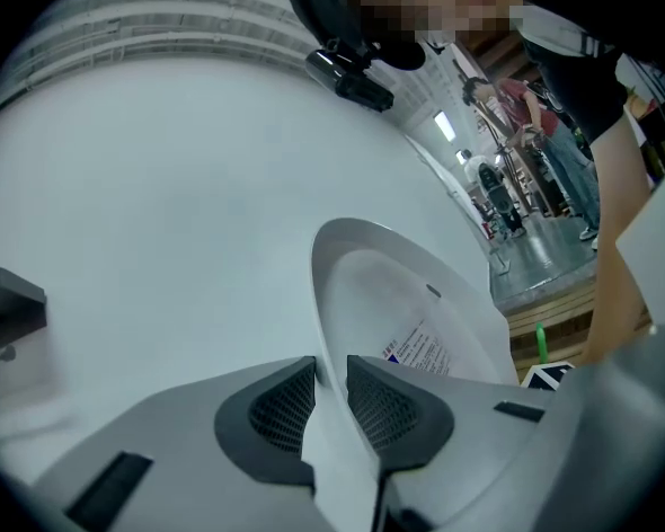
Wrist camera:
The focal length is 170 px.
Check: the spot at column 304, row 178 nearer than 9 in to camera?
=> No
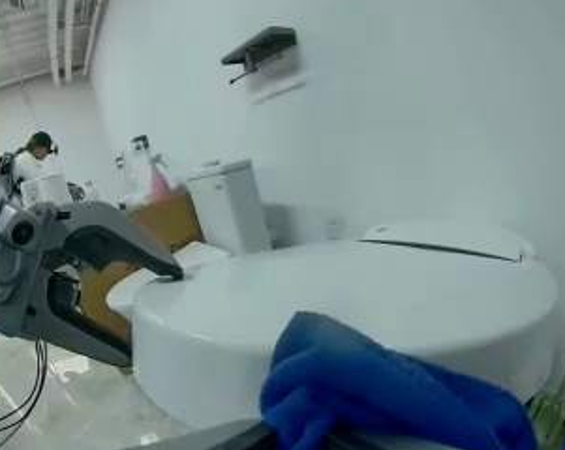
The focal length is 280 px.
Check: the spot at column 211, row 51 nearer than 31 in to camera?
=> No
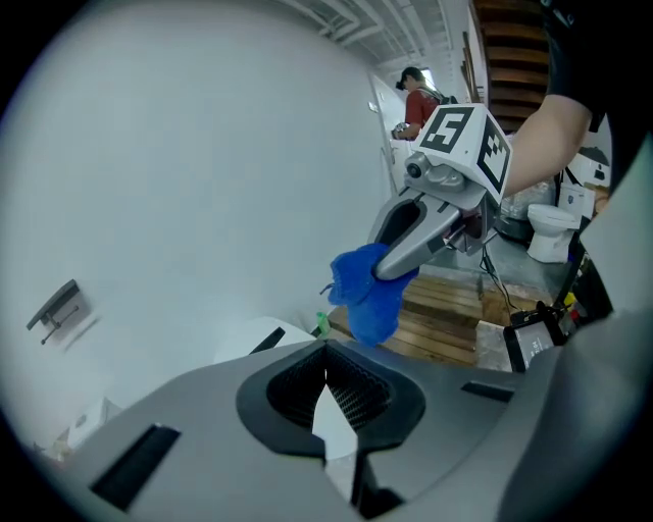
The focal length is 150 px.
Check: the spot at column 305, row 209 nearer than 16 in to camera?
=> No
